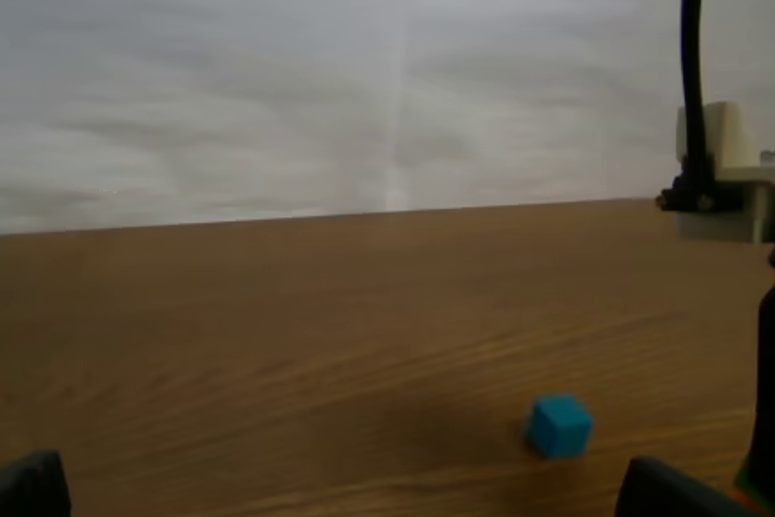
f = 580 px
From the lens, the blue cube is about 34.4 cm away.
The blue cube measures 3.8 cm across.
